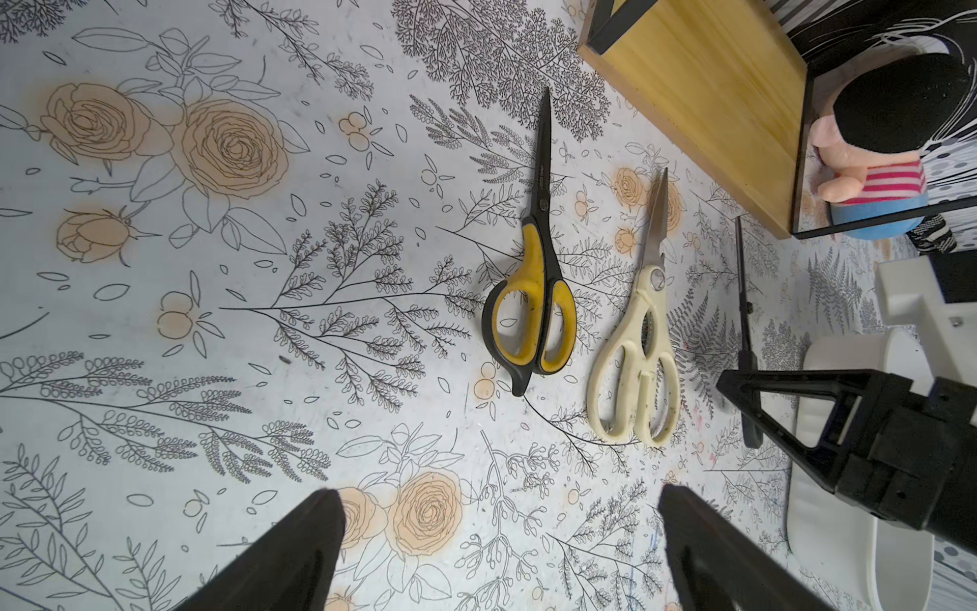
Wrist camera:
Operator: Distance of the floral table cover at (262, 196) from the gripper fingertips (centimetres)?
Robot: 14.7
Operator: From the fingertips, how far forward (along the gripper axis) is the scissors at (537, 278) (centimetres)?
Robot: 12.2
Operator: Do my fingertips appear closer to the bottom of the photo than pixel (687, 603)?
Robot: no
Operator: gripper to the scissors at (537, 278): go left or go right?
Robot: right
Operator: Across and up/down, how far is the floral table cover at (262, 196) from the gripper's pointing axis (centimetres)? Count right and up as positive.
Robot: [-9.9, 6.1]
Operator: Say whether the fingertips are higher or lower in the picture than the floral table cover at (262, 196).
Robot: lower
